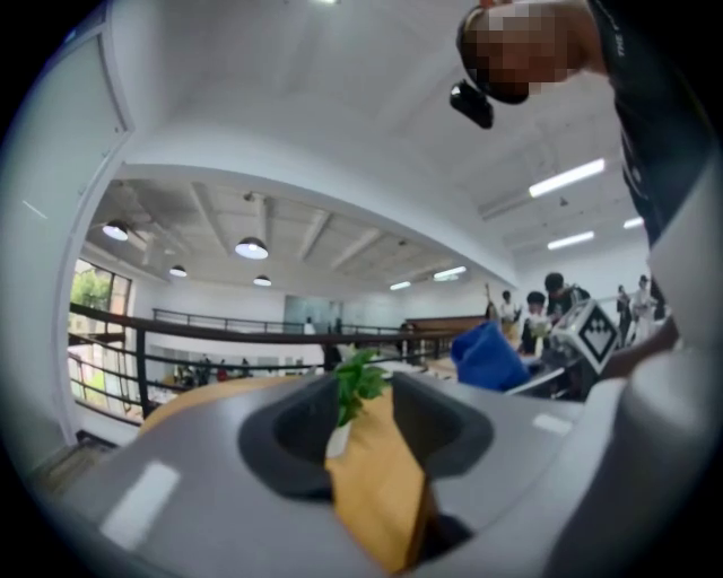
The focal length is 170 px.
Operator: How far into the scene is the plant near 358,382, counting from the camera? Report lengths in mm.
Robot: 394 millimetres
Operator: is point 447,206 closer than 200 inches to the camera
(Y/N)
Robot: Y
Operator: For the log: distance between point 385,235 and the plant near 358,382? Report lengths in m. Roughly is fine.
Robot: 3.80 metres
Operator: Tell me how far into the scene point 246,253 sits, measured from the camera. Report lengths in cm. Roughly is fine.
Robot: 237 centimetres
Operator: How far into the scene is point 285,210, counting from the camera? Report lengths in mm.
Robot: 3272 millimetres
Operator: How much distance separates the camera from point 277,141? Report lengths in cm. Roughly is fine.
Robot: 117 centimetres
